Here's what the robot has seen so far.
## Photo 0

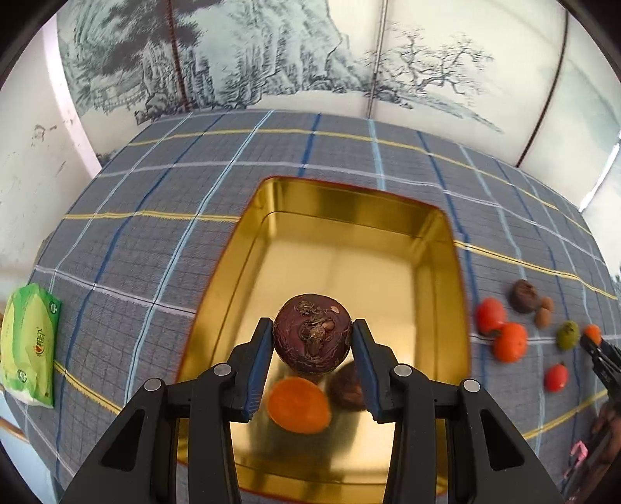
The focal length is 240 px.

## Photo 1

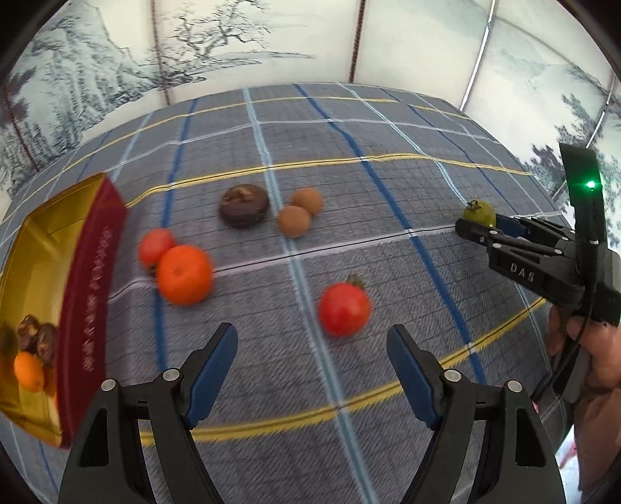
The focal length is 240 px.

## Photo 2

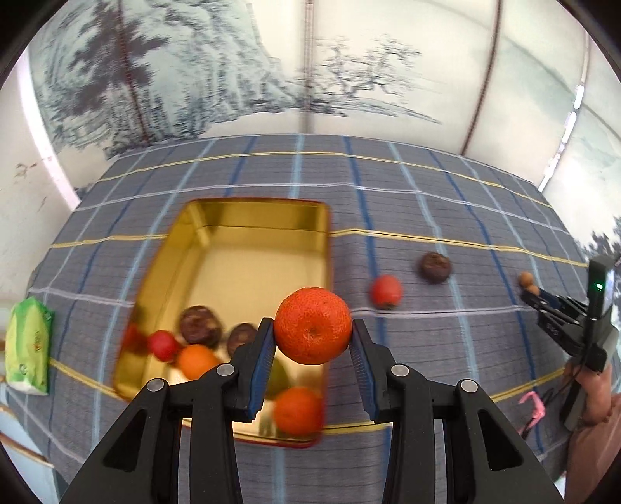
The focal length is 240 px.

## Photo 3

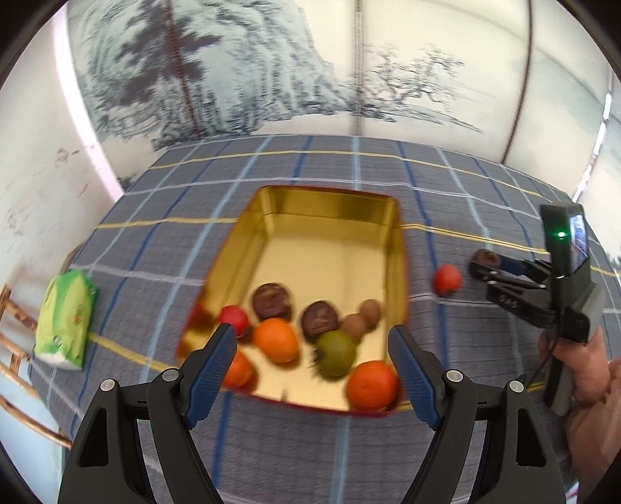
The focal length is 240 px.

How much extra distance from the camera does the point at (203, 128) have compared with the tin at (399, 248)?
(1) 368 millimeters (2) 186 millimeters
1
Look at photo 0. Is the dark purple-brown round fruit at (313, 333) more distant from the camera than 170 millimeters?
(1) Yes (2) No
2
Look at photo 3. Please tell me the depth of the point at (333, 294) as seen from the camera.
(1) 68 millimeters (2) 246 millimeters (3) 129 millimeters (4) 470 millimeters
2
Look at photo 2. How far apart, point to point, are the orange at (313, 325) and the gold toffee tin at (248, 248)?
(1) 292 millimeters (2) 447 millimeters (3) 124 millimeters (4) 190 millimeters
4
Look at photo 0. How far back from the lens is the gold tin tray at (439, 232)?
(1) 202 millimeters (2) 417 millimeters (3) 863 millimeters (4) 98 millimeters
1
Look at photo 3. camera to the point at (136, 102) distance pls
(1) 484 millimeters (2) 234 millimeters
1
